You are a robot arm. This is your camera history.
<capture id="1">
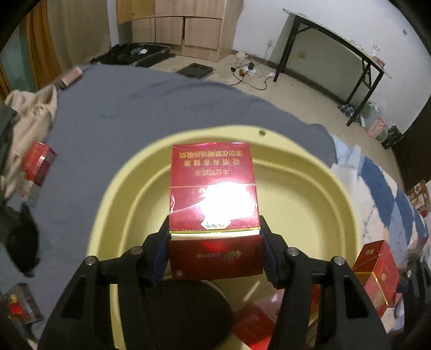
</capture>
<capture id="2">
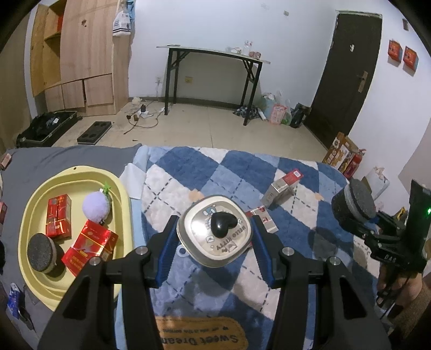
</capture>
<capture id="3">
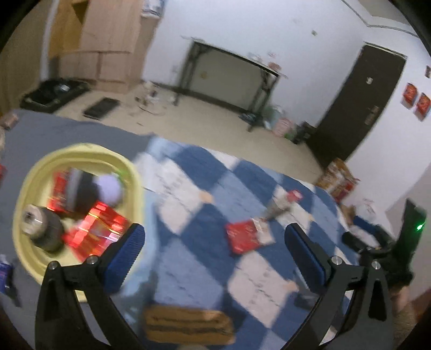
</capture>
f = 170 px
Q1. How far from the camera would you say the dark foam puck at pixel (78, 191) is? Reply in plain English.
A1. Depth: 17.7 cm.

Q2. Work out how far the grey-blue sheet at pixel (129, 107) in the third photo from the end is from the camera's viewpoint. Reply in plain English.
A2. 20.2 cm.

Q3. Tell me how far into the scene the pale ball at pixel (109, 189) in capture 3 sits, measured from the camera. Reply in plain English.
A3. Looks like 23.8 cm.

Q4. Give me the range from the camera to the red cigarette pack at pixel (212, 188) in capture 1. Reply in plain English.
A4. Around 10.6 cm.

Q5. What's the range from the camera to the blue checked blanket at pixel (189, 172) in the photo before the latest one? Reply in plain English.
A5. 34.2 cm from the camera.

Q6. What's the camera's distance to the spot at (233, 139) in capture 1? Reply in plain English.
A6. Around 15.2 cm.

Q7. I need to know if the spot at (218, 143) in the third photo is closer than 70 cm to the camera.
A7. no

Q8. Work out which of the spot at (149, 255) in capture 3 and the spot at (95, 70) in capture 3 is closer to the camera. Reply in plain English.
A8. The spot at (149, 255) in capture 3, I think.

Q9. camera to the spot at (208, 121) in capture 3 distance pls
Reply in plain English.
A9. Its depth is about 158.7 cm.

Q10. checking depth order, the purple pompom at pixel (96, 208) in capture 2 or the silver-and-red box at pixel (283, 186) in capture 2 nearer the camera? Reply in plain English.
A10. The purple pompom, by the look of it.

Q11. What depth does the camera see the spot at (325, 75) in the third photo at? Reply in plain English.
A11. Around 146.0 cm.

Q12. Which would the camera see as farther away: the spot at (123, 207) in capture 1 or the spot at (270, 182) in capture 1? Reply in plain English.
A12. The spot at (270, 182) in capture 1 is further.

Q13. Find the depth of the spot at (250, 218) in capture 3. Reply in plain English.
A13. 32.9 cm, roughly.

